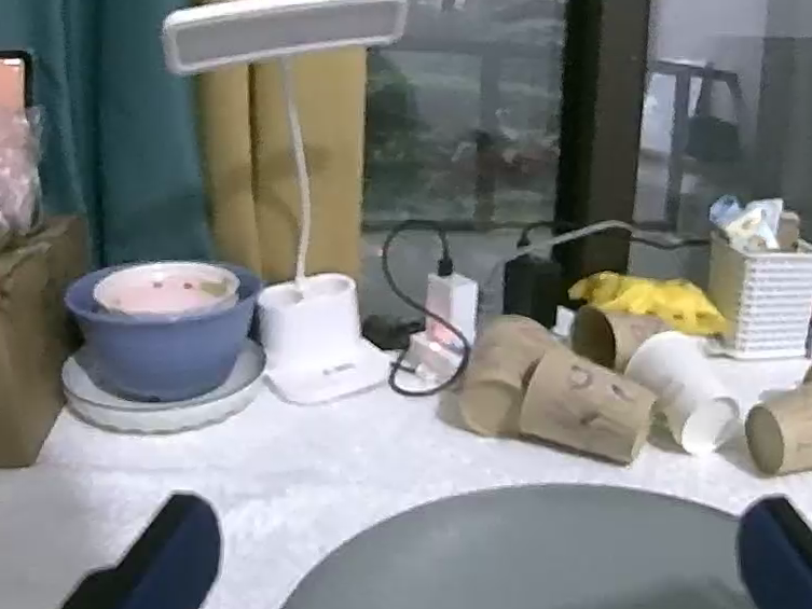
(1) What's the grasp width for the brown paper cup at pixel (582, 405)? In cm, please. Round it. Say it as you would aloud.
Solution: six centimetres
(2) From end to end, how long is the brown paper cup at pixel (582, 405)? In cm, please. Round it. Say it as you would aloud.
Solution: nine centimetres
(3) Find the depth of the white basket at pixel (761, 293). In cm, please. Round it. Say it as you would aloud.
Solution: sixty-two centimetres
